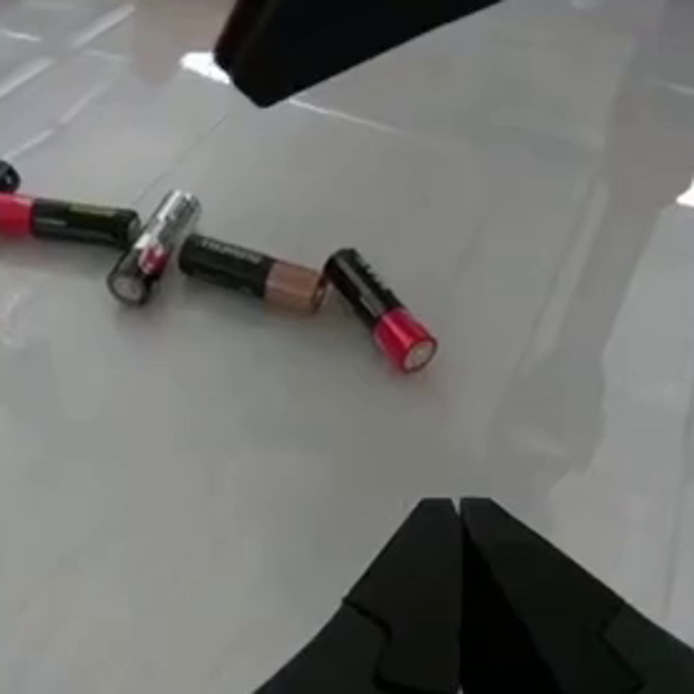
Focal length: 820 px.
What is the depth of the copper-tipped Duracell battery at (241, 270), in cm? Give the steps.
Physical span: about 4.9 cm
Edges: (182, 251), (323, 298)
Span in pixels = sqrt((323 - 182)^2 + (298 - 251)^2) = 149 px
Distance = focal length * physical span / span in pixels = 820 * 4.9 / 149 = 27.0 cm
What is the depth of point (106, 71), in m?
0.367
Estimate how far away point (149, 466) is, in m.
0.221
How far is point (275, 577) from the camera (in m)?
0.201
